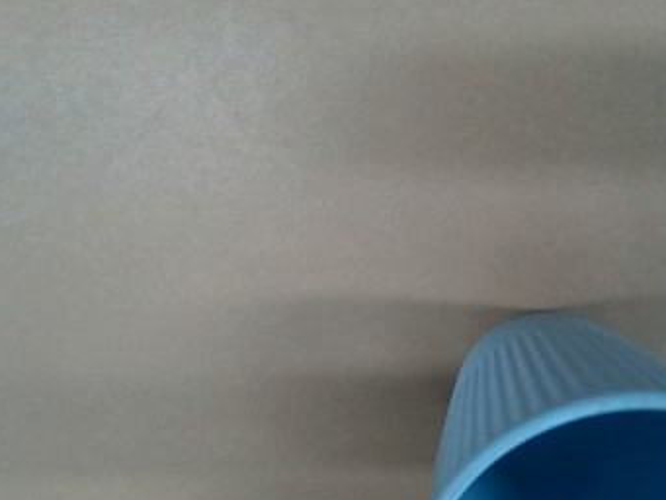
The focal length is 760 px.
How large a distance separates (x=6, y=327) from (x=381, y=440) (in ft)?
0.40

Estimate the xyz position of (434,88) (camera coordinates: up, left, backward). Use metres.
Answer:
(0.044, -0.029, -0.216)

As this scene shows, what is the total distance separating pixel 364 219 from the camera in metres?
0.23

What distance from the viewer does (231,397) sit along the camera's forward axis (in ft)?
0.79

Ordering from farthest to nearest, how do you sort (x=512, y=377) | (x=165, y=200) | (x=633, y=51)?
(x=165, y=200) → (x=633, y=51) → (x=512, y=377)

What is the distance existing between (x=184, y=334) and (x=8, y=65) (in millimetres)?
89

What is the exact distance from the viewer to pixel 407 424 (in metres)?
0.23

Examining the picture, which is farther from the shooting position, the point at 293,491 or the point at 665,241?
the point at 293,491

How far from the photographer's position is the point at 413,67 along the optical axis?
216 mm

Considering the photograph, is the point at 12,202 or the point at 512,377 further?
the point at 12,202

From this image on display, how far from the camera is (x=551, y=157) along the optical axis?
21.6 cm

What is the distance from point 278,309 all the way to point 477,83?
0.09 metres

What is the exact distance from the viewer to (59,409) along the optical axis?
0.805 feet

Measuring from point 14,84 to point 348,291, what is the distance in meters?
0.11

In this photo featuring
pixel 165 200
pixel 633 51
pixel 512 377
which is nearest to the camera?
pixel 512 377

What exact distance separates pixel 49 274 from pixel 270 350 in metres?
0.07

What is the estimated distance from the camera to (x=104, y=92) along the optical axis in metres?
0.23

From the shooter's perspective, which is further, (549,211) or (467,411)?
(549,211)

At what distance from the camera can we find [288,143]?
0.732 ft

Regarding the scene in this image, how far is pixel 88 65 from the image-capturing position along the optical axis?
225 mm

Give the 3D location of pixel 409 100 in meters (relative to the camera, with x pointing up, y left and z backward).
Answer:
(0.041, -0.022, -0.218)

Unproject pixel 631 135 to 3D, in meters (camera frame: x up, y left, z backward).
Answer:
(0.032, -0.085, -0.213)

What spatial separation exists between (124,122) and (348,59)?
0.07 m
